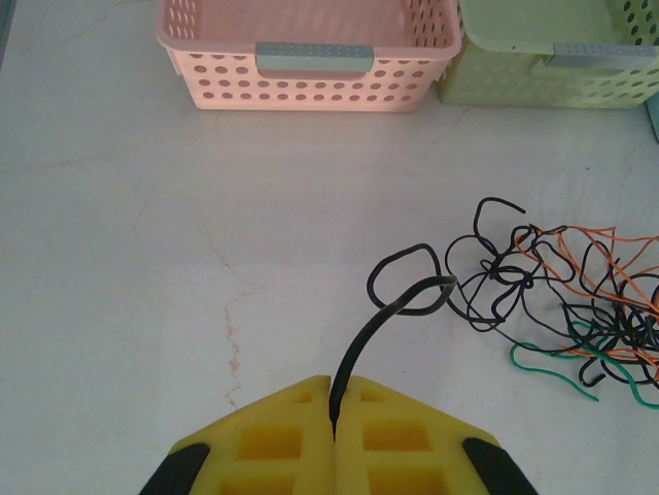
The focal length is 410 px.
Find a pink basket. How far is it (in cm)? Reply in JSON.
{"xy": [243, 54], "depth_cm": 26.4}
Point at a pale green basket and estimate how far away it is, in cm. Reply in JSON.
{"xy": [584, 54], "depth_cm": 29.0}
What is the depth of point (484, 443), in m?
0.063
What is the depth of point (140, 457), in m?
0.260
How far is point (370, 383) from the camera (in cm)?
8.6
